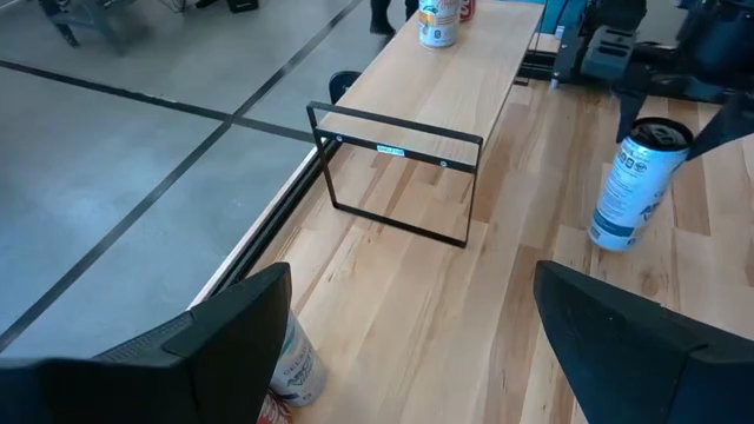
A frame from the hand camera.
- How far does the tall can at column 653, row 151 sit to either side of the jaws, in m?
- My estimate is 0.249 m right.
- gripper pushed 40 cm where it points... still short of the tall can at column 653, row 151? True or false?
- False
